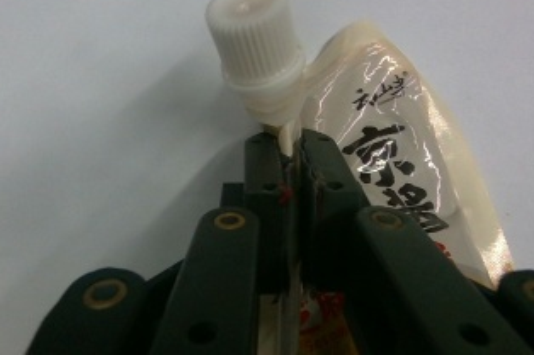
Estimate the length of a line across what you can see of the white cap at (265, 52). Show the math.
Real size ≈ 1.7 cm
Edges: (223, 66), (296, 43)
Apparent size = √((296 − 223)² + (66 − 43)²) = 77 px
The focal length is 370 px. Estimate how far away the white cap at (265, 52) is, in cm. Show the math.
Depth = focal length × real size ÷ apparent size = 370 × 1.7 ÷ 77 = 8.2 cm
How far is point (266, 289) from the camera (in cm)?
7.4
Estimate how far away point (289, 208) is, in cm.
7.9
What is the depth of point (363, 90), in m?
0.10
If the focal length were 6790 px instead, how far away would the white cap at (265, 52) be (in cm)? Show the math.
Depth = focal length × real size ÷ apparent size = 6790 × 1.7 ÷ 77 = 149.9 cm
